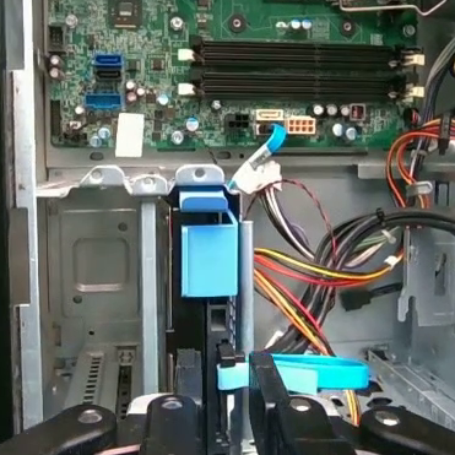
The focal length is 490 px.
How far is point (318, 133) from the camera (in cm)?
32.2
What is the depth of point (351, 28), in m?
0.320
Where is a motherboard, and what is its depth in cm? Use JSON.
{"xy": [210, 14], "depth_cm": 31.0}
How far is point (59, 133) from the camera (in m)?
0.301
